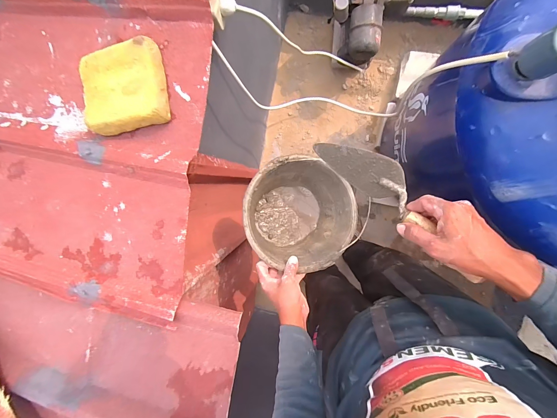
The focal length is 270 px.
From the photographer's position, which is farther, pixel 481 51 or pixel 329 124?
pixel 329 124

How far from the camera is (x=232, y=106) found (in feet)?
2.683

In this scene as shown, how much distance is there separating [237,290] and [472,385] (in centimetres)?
84.0

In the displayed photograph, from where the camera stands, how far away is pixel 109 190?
0.509 metres

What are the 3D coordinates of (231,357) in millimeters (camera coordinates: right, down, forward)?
(-91, 282, 520)

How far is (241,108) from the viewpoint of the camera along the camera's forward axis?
881 millimetres

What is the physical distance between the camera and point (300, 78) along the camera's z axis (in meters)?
1.273

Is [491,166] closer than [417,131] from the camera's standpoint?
Yes

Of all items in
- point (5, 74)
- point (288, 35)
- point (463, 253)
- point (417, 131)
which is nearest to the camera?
point (463, 253)

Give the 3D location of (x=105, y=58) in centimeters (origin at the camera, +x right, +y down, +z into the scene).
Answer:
(-28.2, -24.4, 44.2)

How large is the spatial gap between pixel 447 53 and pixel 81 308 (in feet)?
3.641

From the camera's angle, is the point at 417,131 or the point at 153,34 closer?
the point at 153,34

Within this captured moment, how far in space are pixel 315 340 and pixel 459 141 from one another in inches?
20.65

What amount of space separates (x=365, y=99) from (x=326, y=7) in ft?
1.415

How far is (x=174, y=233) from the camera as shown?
48.5cm

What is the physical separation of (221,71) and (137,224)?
1.448ft

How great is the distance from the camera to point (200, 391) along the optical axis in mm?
527

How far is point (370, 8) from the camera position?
0.940m

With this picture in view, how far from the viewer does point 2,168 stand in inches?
21.92

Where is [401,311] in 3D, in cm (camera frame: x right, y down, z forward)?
(22.0, 18.3, 48.8)

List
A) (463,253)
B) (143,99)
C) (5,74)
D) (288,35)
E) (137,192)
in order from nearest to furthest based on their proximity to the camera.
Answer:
(463,253), (143,99), (137,192), (5,74), (288,35)

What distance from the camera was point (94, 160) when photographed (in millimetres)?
490

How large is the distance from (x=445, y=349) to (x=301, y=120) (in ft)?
3.742
